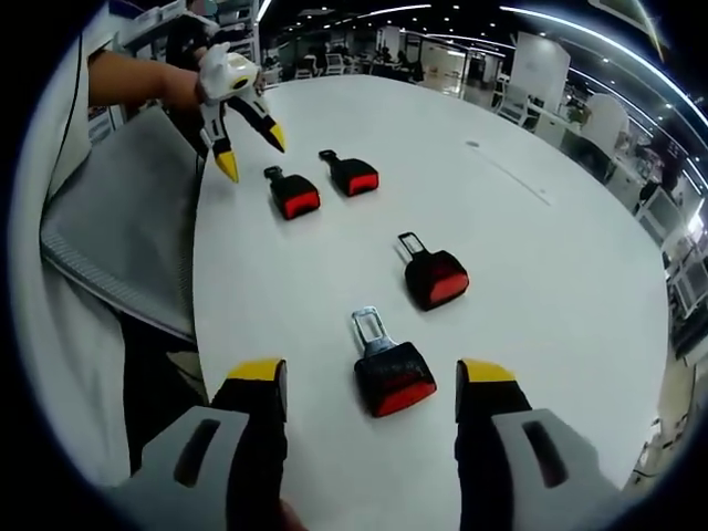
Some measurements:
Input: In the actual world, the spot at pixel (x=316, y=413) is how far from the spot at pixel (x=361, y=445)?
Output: Roughly 4.2 centimetres
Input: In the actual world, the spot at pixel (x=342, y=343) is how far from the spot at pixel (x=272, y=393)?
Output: Roughly 11.8 centimetres
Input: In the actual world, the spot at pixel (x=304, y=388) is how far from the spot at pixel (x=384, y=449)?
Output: Roughly 7.8 centimetres
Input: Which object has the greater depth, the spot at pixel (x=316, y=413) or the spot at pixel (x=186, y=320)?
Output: The spot at pixel (x=186, y=320)
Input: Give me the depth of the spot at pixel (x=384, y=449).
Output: Roughly 13.2 centimetres
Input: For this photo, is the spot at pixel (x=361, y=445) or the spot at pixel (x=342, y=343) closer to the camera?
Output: The spot at pixel (x=361, y=445)
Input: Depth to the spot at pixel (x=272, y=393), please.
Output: Roughly 7.3 centimetres
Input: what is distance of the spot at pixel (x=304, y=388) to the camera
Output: Roughly 16.1 centimetres
